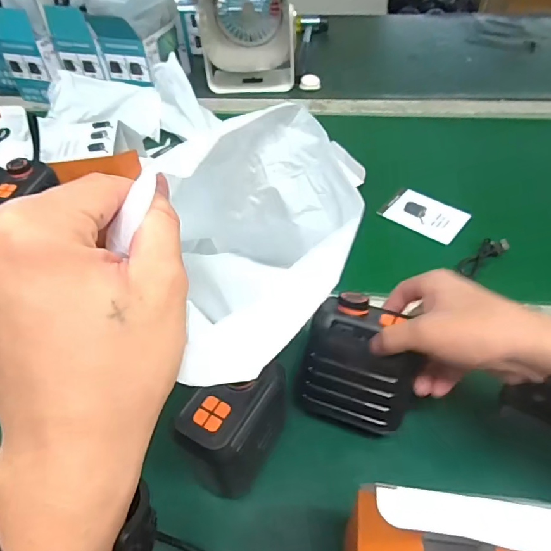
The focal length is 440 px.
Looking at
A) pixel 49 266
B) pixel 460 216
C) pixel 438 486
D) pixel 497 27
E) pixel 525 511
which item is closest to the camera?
pixel 49 266

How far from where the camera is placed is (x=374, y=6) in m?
2.296

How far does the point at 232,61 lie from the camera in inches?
30.73

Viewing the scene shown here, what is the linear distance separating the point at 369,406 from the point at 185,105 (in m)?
0.536

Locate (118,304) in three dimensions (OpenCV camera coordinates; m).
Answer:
(-0.049, 0.009, 0.139)

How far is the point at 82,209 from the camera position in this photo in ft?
0.466

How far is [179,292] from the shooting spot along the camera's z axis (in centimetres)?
16.1

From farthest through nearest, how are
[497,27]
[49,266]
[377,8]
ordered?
[377,8]
[497,27]
[49,266]

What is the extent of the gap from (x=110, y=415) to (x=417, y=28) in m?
1.141

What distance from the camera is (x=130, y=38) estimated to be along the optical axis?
2.331ft

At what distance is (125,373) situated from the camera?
0.468 feet

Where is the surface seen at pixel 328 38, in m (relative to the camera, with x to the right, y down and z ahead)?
(0.122, -0.549, 1.022)

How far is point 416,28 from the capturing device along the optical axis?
3.352ft

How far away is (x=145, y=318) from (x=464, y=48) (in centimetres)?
103.5

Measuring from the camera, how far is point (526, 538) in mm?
183

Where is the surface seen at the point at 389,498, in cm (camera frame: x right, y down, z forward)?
(4.9, 9.6, 19.0)

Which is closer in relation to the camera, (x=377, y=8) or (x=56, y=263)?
(x=56, y=263)

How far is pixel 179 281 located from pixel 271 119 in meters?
0.075

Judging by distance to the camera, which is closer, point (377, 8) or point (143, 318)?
point (143, 318)

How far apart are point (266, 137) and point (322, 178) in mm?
29

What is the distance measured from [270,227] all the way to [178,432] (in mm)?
169

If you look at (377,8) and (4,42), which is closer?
(4,42)

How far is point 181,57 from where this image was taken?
84.8 cm
